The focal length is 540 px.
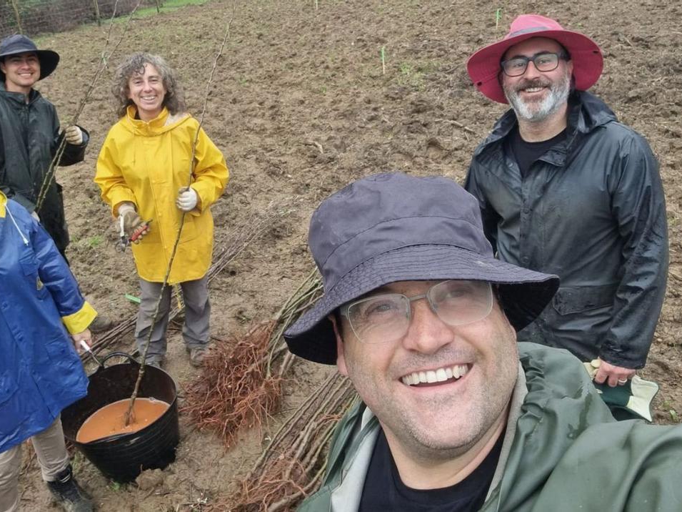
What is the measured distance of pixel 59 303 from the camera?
2.69 metres

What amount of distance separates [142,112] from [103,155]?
1.21 feet

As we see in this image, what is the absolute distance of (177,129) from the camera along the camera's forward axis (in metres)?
3.25

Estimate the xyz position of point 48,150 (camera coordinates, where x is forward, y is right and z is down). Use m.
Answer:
(3.65, -2.04, -0.74)

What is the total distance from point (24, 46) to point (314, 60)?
22.3 ft

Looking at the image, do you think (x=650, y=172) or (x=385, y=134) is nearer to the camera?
(x=650, y=172)

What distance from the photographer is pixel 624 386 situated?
2.25m

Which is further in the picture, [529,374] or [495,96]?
[495,96]

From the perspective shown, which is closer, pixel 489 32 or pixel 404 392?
pixel 404 392

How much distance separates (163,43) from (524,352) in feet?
45.2

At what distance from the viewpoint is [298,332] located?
1.31 metres

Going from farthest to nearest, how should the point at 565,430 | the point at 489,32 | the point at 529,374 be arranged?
the point at 489,32, the point at 529,374, the point at 565,430

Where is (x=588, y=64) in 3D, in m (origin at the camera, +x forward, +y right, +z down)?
(2.32, 1.03, -0.80)

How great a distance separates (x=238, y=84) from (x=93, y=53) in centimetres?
578

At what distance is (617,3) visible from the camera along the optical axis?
985 centimetres

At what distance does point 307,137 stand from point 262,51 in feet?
15.5

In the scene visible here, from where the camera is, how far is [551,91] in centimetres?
224

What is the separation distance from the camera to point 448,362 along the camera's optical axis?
1221mm

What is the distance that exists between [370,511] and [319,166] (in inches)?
214

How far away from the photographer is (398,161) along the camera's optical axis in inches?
247

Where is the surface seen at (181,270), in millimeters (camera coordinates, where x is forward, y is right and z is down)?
(3423, -1035, 94)

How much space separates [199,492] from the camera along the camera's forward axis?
120 inches

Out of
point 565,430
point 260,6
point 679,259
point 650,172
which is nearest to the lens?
point 565,430
